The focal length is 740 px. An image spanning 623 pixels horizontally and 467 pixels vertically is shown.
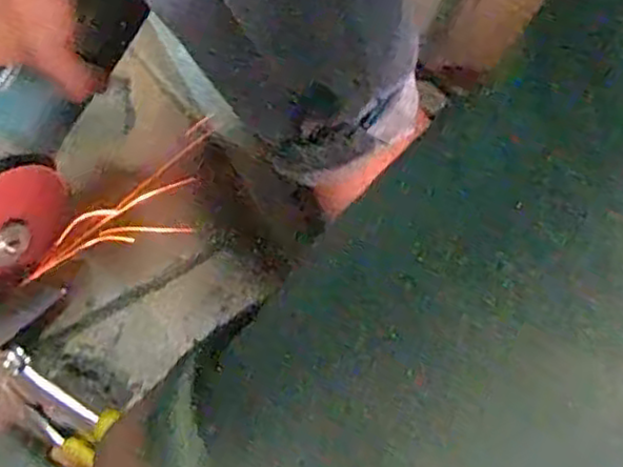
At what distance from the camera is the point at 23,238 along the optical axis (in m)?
0.419

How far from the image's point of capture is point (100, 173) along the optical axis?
54.6cm

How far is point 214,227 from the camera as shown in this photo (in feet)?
1.605

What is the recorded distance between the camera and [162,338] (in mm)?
458

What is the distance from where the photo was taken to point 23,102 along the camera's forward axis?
0.403 meters
